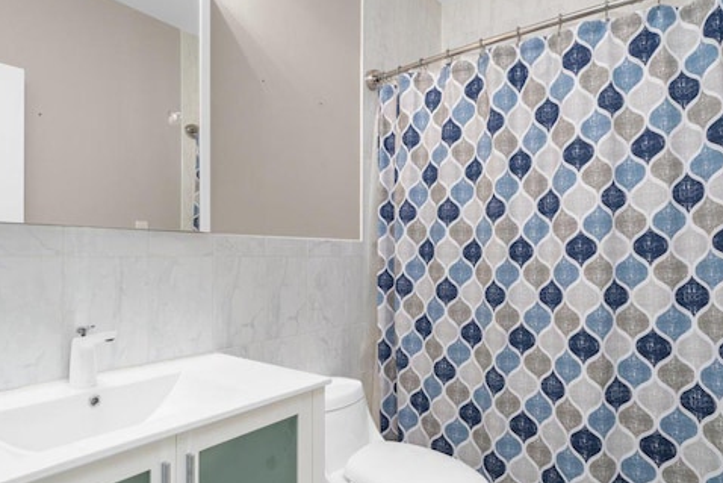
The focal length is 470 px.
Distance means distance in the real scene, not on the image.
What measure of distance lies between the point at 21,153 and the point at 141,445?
68 cm

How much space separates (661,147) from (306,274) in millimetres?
1168

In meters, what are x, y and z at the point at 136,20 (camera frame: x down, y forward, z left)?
(-0.57, 1.18, 0.58)

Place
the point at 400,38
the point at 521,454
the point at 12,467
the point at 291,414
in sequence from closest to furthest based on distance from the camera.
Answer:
the point at 12,467, the point at 291,414, the point at 521,454, the point at 400,38

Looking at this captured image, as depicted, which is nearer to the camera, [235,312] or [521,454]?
[235,312]

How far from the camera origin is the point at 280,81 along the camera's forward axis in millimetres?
1639

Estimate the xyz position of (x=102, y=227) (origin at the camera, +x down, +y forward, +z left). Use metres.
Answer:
(-0.03, 1.08, 0.62)

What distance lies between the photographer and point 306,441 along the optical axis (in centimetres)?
104

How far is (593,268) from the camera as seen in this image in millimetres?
1568

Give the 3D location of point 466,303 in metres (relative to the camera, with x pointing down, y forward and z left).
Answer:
(0.23, 1.78, -0.38)

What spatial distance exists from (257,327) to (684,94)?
1.44 meters

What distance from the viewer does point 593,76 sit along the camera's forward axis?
1.59m

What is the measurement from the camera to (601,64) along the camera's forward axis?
5.20ft

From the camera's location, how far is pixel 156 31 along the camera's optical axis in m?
1.22

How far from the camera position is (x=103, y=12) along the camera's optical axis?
111 centimetres

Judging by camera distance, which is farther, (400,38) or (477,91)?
(400,38)

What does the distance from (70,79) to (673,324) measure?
5.71 feet

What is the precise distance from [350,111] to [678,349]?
1.39m

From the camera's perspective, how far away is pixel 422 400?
6.15 ft

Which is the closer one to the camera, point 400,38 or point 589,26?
point 589,26

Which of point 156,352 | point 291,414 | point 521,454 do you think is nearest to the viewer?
point 291,414

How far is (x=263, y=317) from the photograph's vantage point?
1.51 metres

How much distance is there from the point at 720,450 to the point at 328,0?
1951mm
